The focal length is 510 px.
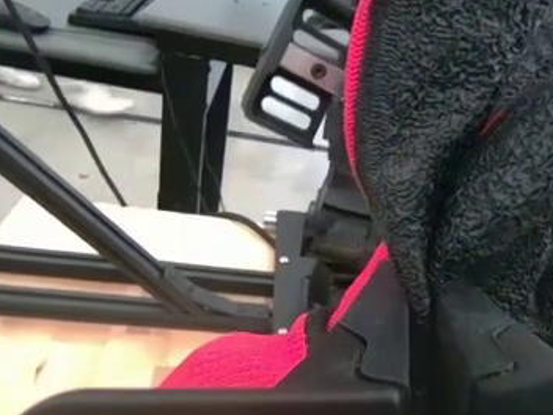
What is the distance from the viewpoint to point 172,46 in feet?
2.885

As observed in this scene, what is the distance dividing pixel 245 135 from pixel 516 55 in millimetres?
2750

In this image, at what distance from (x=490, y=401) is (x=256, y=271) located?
1.682ft

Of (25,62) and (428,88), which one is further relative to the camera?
(25,62)

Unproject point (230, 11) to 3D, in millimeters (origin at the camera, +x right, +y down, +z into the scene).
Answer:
(-80, -353, 934)

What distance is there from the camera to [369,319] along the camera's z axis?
0.246 ft

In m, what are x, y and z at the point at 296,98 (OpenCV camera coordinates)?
(0.008, -0.042, 0.197)

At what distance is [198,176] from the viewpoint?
1012 millimetres

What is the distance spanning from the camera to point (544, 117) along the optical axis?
0.087 metres

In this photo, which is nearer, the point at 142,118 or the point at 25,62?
the point at 25,62

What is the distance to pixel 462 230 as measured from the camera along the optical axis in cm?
8.8

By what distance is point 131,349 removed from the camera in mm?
489

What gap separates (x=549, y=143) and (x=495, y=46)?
0.067 ft

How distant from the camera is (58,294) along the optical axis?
51.2 centimetres

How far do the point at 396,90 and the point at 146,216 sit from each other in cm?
59.5

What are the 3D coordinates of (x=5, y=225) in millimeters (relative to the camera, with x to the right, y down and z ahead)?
(-289, 19, 606)

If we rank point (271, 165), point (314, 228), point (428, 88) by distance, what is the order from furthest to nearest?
point (271, 165), point (314, 228), point (428, 88)

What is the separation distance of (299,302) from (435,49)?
0.454 m

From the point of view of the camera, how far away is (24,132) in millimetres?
2494

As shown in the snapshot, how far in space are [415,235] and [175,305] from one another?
0.431 m

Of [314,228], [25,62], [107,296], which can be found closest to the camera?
[314,228]

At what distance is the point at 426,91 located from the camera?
85 mm

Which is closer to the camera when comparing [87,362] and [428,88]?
[428,88]
